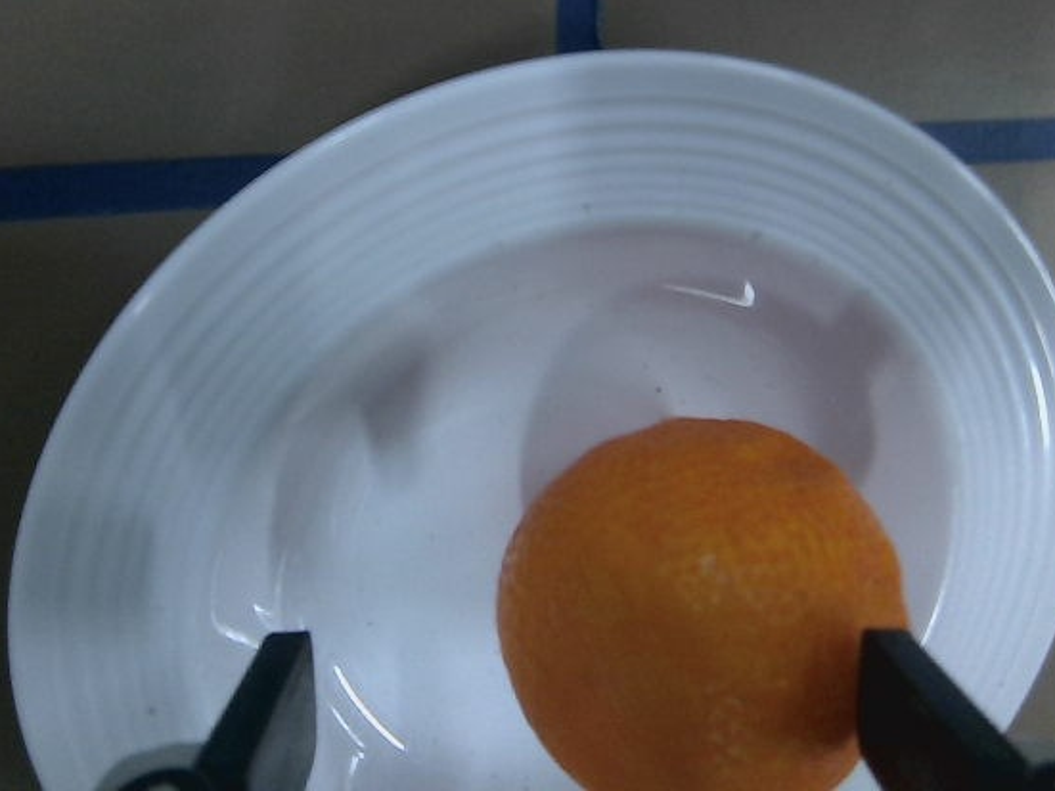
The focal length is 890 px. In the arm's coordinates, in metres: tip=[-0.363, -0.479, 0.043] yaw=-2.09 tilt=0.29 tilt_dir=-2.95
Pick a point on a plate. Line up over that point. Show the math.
Plate: at (537, 259)
Where the gripper would land: (575, 652)
Offset right in the picture ≈ -0.003 m
Offset up in the picture ≈ 0.067 m
Picture right, in the arm's axes = (cos(yaw), sin(yaw)) = (cos(-2.09), sin(-2.09)) = (-0.496, -0.868)
Picture up, in the arm's axes = (-sin(yaw), cos(yaw)) = (0.868, -0.496)
Move = offset right × picture right + offset up × picture up = -0.003 × (-0.496, -0.868) + 0.067 × (0.868, -0.496) = (0.060, -0.031) m
Goal = tip + move = (-0.363, -0.479) + (0.060, -0.031) = (-0.303, -0.510) m
Distance to move = √(0.060² + (-0.031)²) = 0.068 m
Lined up before the move (within 0.02 m)? 0.068 ≥ 0.02, so no
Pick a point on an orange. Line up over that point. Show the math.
Orange: at (699, 575)
Where the gripper would land: (575, 652)
Offset right in the picture ≈ 0.014 m
Offset up in the picture ≈ 0.025 m
Picture right, in the arm's axes = (cos(yaw), sin(yaw)) = (cos(-2.09), sin(-2.09)) = (-0.496, -0.868)
Picture up, in the arm's axes = (-sin(yaw), cos(yaw)) = (0.868, -0.496)
Move = offset right × picture right + offset up × picture up = 0.014 × (-0.496, -0.868) + 0.025 × (0.868, -0.496) = (0.015, -0.025) m
Goal = tip + move = (-0.363, -0.479) + (0.015, -0.025) = (-0.348, -0.504) m
Distance to move = √(0.015² + (-0.025)²) = 0.029 m
Lined up before the move (within 0.02 m)? 0.029 ≥ 0.02, so no
